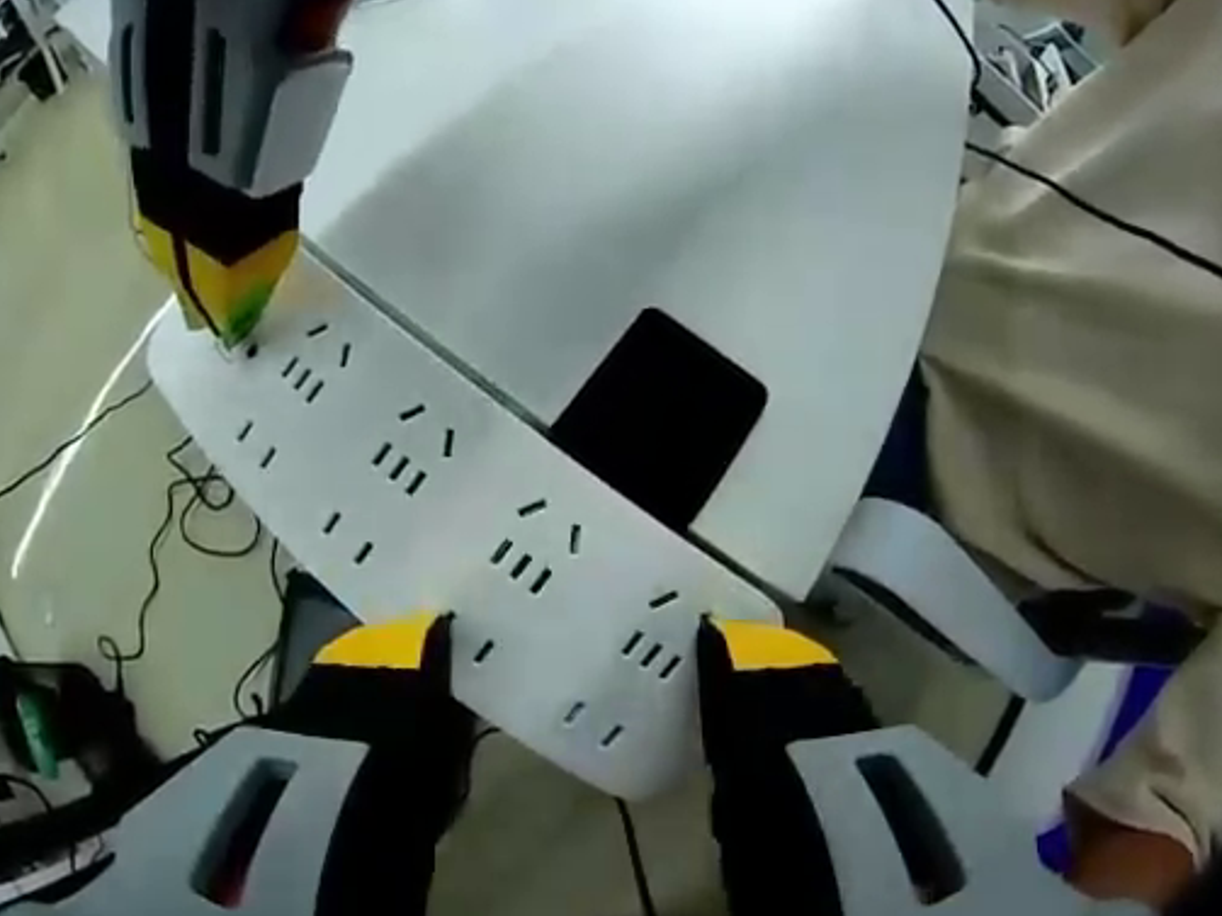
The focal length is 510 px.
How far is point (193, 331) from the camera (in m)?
0.142
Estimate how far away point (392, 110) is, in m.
0.191
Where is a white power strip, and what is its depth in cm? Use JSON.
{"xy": [460, 509], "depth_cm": 13.0}
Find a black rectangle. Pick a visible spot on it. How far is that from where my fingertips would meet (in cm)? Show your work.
Where the fingertips would meet: pixel (556, 582), depth ≈ 12.4 cm
Black rectangle: pixel (659, 411), depth ≈ 15.4 cm
Forward = object depth - fingertip depth = 15.4 - 12.4 = 3.0 cm
Right of the fingertips ≈ 3.1 cm
Down from the fingertips ≈ -4.3 cm
Straight-line distance = sqrt(forward^2 + right^2 + down^2) = sqrt(3.0^2 + 3.1^2 + (-4.3)^2) = 6.1 cm
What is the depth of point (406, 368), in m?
0.140
